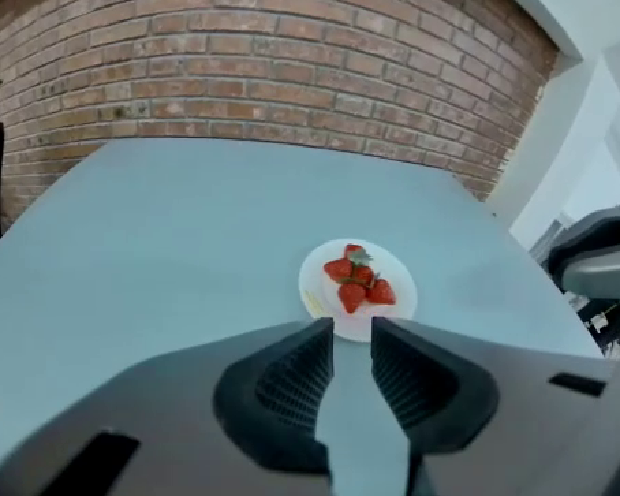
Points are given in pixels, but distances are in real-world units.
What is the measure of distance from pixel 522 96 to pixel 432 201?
0.666 metres

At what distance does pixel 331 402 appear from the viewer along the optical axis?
171 millimetres

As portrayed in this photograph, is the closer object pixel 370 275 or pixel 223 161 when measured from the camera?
pixel 370 275

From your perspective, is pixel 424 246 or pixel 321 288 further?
pixel 424 246

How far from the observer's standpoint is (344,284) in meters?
0.235

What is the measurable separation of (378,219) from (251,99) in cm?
47.3

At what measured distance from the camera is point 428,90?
446 mm

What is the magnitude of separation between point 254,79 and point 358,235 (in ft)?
1.626

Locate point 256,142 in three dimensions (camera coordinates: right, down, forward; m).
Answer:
(-0.167, -0.301, 0.560)

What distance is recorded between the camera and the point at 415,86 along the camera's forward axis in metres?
0.442

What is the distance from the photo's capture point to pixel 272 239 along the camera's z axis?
1.006 ft

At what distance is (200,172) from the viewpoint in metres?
0.416

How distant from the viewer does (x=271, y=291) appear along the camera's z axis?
0.814 ft

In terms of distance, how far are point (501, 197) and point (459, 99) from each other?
21.01 inches

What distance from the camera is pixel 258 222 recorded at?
1.082ft

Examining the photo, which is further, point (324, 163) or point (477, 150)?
point (477, 150)

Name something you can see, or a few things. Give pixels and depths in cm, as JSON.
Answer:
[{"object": "plate", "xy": [358, 284], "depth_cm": 23.2}, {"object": "brick wall", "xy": [256, 52], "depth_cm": 39.4}]

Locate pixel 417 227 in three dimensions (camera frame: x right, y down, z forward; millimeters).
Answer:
(207, -37, 362)
